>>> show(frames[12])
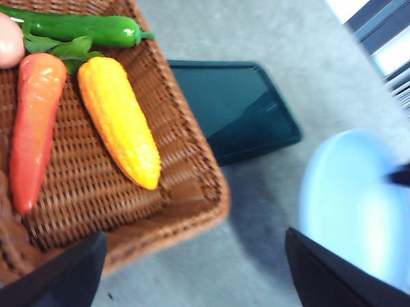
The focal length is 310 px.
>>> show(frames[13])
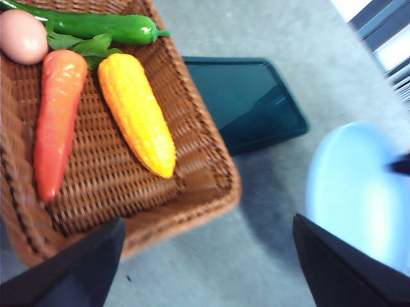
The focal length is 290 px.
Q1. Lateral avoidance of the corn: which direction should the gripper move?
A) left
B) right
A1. B)

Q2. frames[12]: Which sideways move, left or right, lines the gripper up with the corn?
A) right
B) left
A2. B)

